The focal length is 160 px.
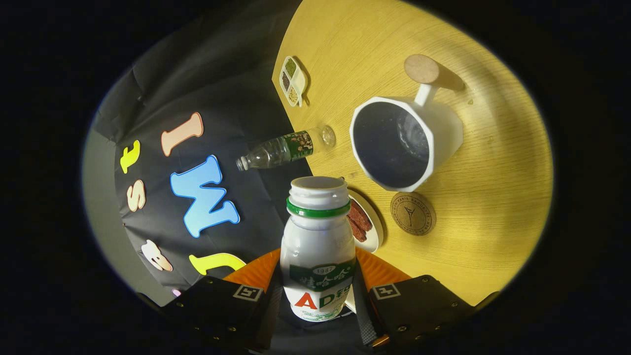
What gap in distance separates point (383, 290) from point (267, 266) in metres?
0.083

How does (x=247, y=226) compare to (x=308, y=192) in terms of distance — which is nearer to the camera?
(x=308, y=192)

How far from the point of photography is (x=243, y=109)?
66.3 centimetres

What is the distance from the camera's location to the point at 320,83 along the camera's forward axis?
285 millimetres

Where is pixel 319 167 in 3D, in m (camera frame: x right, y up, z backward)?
(-0.002, 0.058, -0.491)

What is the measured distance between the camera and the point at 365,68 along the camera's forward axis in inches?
6.62

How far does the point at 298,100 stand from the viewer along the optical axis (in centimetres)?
38.6

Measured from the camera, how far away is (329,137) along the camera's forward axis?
0.323m

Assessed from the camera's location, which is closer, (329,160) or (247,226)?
(329,160)

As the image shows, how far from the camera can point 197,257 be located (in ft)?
1.691

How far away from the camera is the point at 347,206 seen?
0.100 meters

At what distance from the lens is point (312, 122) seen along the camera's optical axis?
40.8cm

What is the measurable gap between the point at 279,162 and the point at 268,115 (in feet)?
1.734

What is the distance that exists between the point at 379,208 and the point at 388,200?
0.123ft

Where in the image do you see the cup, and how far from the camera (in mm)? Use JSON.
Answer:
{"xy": [404, 143], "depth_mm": 148}

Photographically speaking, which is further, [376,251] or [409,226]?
[376,251]

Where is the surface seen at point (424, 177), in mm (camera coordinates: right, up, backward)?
(61, 4, -80)

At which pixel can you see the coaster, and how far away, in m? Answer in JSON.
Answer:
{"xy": [413, 213], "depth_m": 0.209}

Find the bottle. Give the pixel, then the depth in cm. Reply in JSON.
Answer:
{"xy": [318, 246], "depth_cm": 9.3}

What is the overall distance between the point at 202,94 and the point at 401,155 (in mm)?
1054
